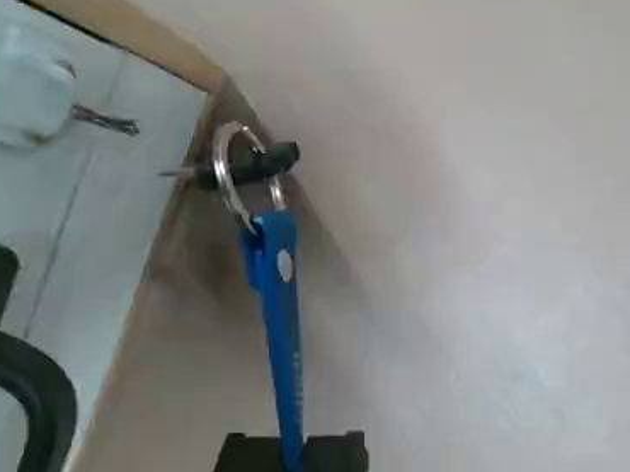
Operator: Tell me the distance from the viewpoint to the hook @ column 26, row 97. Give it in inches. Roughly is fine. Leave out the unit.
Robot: 6
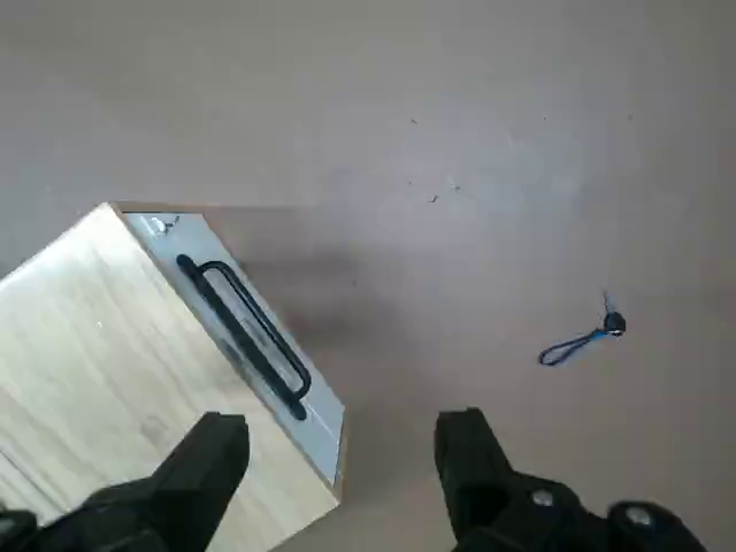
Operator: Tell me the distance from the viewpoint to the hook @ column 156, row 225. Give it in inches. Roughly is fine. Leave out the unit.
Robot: 17
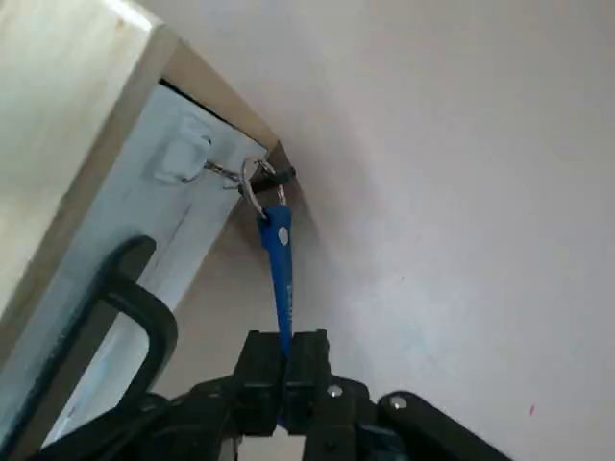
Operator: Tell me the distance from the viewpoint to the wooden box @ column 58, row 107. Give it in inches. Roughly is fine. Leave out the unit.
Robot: 3
